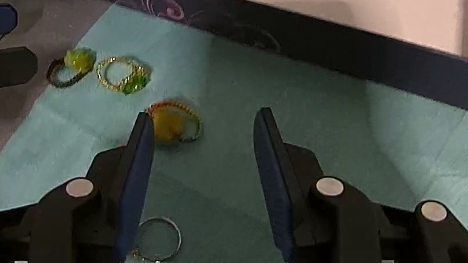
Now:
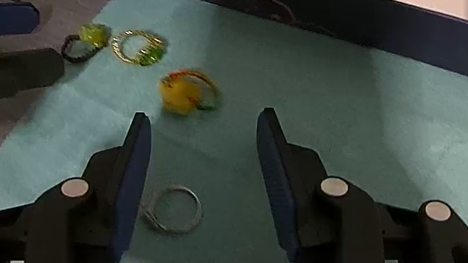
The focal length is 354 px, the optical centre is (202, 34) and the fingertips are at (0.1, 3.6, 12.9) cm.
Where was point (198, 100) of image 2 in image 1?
[180, 132]
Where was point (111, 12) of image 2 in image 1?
[96, 36]
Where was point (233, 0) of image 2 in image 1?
[217, 27]
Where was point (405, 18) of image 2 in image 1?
[392, 51]
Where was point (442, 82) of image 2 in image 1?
[429, 115]
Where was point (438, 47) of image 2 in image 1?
[426, 80]
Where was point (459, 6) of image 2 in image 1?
[449, 34]
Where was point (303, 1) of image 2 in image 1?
[288, 31]
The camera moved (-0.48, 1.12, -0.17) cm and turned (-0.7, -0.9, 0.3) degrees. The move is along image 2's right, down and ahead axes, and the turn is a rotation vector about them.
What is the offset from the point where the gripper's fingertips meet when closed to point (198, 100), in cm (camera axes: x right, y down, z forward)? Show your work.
Match in image 1: (180, 132)
Lens distortion: too large to triangulate
Depth by eye ≈ 14.1 cm
Right of the camera = (x - centre x) × depth / focal length = (198 - 202) × 14.1 / 354 = -0.2 cm
Down from the camera = (y - centre y) × depth / focal length = (100 - 34) × 14.1 / 354 = 2.6 cm
Offset = (right, down, depth) - fingertips = (-0.2, 2.6, 14.1) - (0.1, 3.6, 12.9) = (-0.3, -1.0, 1.2) cm
Between the fingers? maybe
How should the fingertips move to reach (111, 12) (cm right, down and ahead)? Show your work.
Match in image 1: (96, 36)
Lens distortion: small
Corrected for the turn = (96, 36) rotated by (0.7, 0.9, -0.3) degrees = (102, 32)
Disparity in y = 32 - 12 = 20 px
Pixels from centre = 32 - 34 = -2 px
Depth = (focal length × move down - pixels from centre × move ahead) / disparity = (354 × 1.12 - (-2) × (-0.17)) / 20 = (396.48 - 0.34) / 20 = 396.14 / 20 = 19.8 cm
Right of the camera = (x - centre x) × depth / focal length = (111 - 202) × 19.8 / 354 = -5.1 cm
Down from the camera = (y - centre y) × depth / focal length = (12 - 34) × 19.8 / 354 = -1.2 cm
Offset = (right, down, depth) - fingertips = (-5.1, -1.2, 19.8) - (0.1, 3.6, 12.9) = (-5.2, -4.8, 6.9) cm
Between the fingers? no
